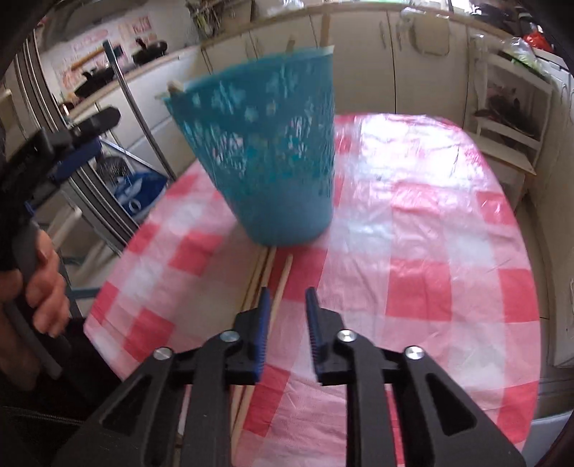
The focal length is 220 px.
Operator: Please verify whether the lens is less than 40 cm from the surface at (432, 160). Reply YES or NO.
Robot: YES
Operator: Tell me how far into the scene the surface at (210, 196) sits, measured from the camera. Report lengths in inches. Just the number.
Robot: 11.7
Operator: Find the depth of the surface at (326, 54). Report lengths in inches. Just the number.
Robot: 3.9
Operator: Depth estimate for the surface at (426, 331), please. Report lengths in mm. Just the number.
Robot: 135
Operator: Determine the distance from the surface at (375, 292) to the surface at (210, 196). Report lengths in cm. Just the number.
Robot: 24.8
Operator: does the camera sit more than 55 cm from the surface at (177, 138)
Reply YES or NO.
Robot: YES
